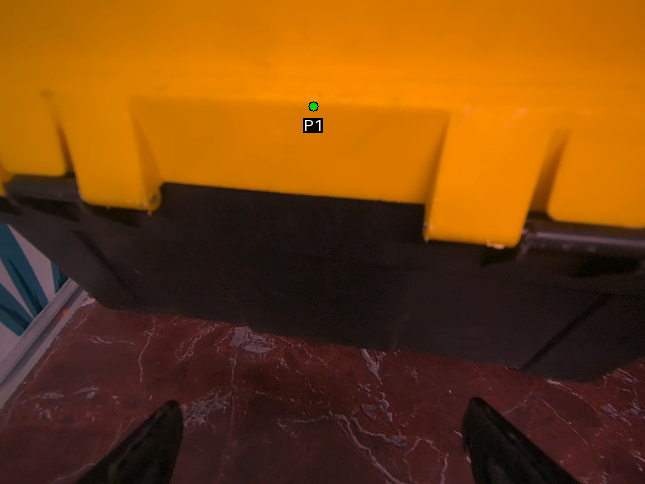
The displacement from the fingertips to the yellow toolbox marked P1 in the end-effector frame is 0.2 centimeters to the left, 8.6 centimeters up and 1.2 centimeters forward.
